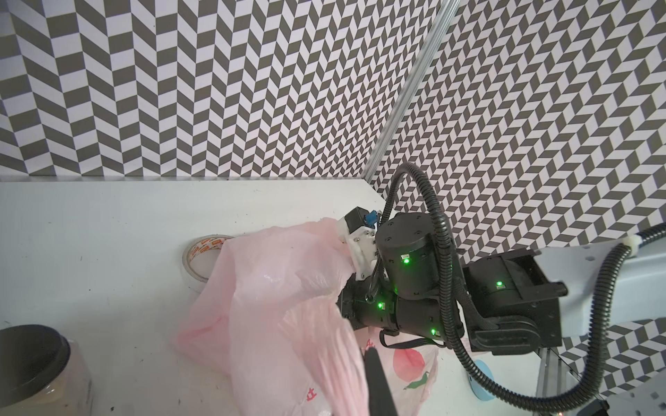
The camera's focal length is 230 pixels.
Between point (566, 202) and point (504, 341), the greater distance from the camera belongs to point (566, 202).
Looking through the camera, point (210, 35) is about 36.3cm away.
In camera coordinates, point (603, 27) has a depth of 46.2cm.
